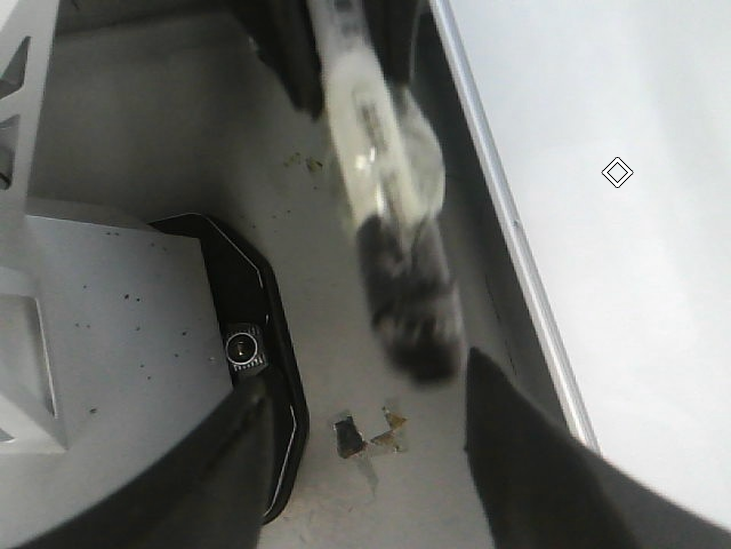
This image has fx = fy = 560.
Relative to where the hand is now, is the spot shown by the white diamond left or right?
Right.
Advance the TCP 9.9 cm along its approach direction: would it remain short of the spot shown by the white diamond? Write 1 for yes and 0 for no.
1
